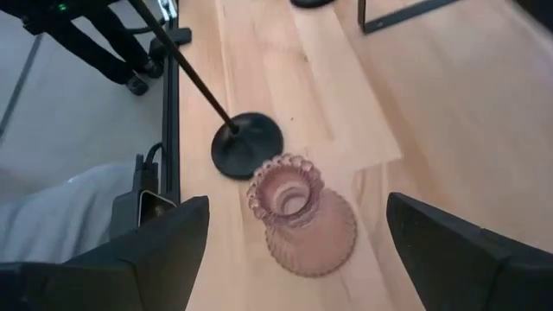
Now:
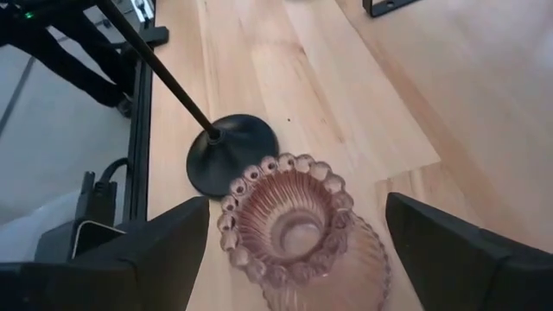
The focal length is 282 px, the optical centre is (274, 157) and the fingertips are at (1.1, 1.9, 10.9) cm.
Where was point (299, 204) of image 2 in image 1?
[294, 185]
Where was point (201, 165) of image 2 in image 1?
[224, 152]
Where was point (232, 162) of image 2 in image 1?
[249, 151]
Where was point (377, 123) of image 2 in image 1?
[360, 126]
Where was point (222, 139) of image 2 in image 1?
[241, 133]
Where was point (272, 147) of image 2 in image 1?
[278, 141]
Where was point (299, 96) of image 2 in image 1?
[301, 99]
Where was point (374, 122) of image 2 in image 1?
[358, 124]
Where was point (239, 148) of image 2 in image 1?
[254, 140]
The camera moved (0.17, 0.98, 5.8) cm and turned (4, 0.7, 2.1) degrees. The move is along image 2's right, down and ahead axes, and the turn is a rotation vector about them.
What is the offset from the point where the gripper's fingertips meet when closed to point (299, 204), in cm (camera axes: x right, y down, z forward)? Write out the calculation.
Same point in image 1: (294, 185)
Lens distortion: small
Without the rotation = (294, 185) rotated by (-4, -0.7, -2.1) degrees = (292, 204)
Shift in x = 292 - 299 = -7 px, too small to triangulate
Estimated depth ≈ 10.7 cm
Right of the camera = (x - centre x) × depth / focal length = (299 - 274) × 10.7 / 282 = 0.9 cm
Down from the camera = (y - centre y) × depth / focal length = (204 - 157) × 10.7 / 282 = 1.8 cm
Offset = (right, down, depth) - fingertips = (0.9, 1.8, 10.7) - (1.1, 1.9, 10.9) = (-0.2, -0.1, -0.2) cm
Is that point where the fingertips would close? yes
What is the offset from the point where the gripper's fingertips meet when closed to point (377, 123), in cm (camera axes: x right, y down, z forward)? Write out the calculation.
Same point in image 1: (360, 126)
Lens distortion: small
Without the rotation = (360, 126) rotated by (-4, -0.7, -2.1) degrees = (355, 143)
Shift in x = 355 - 377 = -22 px
Pixels from centre = 355 - 274 = 81 px
Depth = (focal length × move right - pixels from centre × move ahead) / shift = (282 × 0.17 - 81 × 5.8) / (-22) = (47.94 - 469.8) / (-22) = -421.86 / (-22) = 19.2 cm
Right of the camera = (x - centre x) × depth / focal length = (377 - 274) × 19.2 / 282 = 7.0 cm
Down from the camera = (y - centre y) × depth / focal length = (123 - 157) × 19.2 / 282 = -2.3 cm
Offset = (right, down, depth) - fingertips = (7.0, -2.3, 19.2) - (1.1, 1.9, 10.9) = (5.9, -4.2, 8.3) cm
Is that point where the fingertips would close? no
